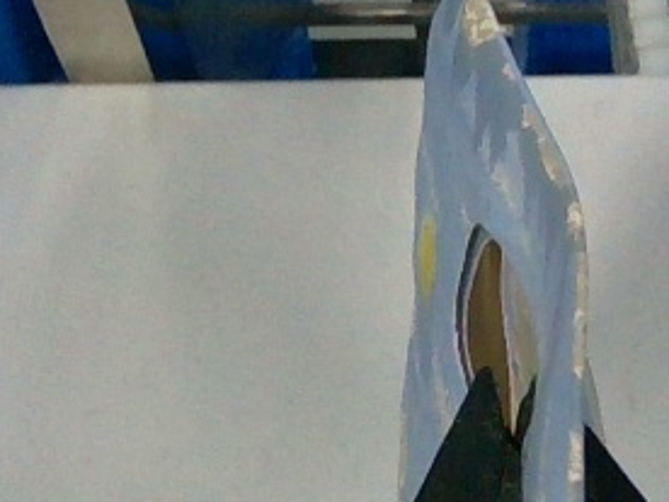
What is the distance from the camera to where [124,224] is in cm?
34.5

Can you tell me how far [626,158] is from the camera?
32.4cm

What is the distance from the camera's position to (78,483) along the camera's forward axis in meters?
0.280

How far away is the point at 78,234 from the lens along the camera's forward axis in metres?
0.346

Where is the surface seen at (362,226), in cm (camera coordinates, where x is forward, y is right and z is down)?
(32.4, 1.0, -0.8)

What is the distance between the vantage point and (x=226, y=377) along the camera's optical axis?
294mm

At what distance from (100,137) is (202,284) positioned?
9.2cm

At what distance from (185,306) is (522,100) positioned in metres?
0.221

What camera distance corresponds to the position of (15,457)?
28.9 cm

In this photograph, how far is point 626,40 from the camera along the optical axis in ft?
1.676

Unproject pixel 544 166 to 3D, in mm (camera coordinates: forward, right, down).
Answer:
(98, 21, -9)

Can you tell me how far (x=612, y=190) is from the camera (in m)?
0.316

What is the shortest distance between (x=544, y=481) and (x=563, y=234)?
23 mm

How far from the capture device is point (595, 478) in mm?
81

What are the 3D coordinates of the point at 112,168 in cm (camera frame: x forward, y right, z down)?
(36.6, -8.1, -3.1)

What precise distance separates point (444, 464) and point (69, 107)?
1.104 feet

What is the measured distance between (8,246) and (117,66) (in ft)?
0.298
